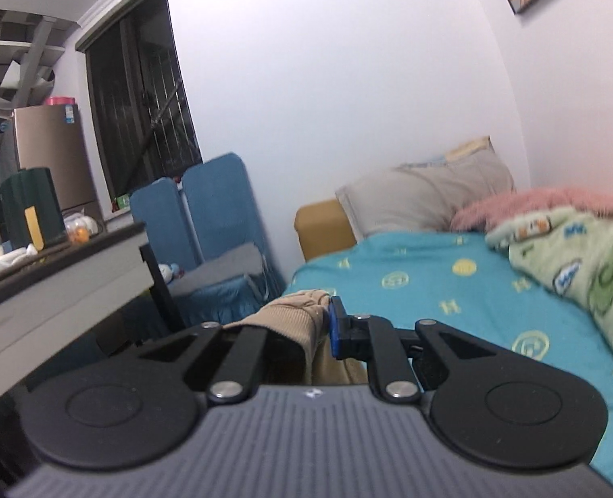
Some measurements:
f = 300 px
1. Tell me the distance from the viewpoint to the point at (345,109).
1179 mm or so.
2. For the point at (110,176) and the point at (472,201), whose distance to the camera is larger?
The point at (110,176), I'd say.
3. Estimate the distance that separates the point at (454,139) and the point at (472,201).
Looks like 331 mm.
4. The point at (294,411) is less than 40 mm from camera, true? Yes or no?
no
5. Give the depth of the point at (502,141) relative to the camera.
Around 1045 mm.
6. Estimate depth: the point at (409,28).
I'd say 986 mm.
